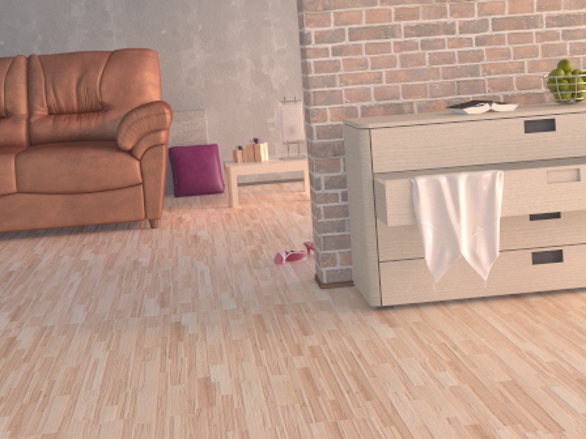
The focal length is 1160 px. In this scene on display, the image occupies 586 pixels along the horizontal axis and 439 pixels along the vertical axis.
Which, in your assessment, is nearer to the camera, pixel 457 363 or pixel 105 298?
pixel 457 363

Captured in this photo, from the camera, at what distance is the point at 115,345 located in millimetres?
3601

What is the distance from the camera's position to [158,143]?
6.00m

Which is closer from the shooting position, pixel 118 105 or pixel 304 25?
pixel 304 25

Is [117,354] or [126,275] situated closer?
[117,354]

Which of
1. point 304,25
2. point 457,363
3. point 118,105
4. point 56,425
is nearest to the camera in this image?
point 56,425

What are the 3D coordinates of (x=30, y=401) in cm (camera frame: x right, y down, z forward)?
(-68, 47, 306)

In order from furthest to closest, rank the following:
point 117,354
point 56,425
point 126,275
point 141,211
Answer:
point 141,211
point 126,275
point 117,354
point 56,425

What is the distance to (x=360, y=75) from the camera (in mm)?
4137

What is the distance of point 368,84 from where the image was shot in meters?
4.14

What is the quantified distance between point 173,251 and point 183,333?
1.64m

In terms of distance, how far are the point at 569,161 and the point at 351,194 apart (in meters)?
0.75

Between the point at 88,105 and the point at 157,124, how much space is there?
83 cm

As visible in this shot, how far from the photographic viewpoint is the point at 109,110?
662 centimetres

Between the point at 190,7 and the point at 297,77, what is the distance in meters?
0.86

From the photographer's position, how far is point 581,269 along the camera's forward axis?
384 cm

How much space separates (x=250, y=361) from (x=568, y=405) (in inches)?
37.8

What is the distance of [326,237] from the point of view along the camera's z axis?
13.8 feet

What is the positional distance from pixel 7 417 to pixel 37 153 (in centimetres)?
321

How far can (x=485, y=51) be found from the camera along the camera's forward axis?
13.7ft

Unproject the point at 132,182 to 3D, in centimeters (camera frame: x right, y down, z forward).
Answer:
(-83, -19, 600)

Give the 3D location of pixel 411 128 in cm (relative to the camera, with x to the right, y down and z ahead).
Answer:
(38, -29, 372)

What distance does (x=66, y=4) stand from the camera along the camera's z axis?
755cm
